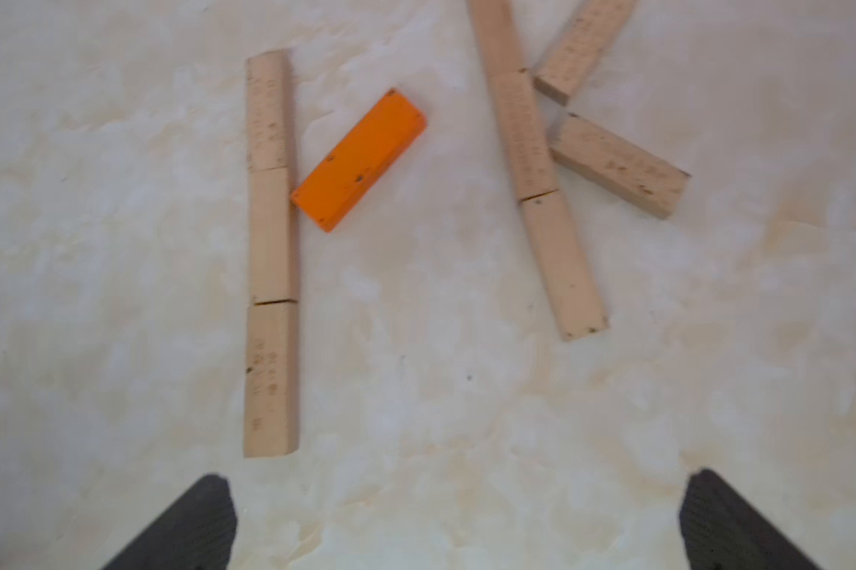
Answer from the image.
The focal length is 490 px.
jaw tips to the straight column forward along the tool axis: 18.7cm
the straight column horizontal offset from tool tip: left: 10.5cm
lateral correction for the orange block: left: 5.5cm
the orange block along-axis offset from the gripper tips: 21.8cm
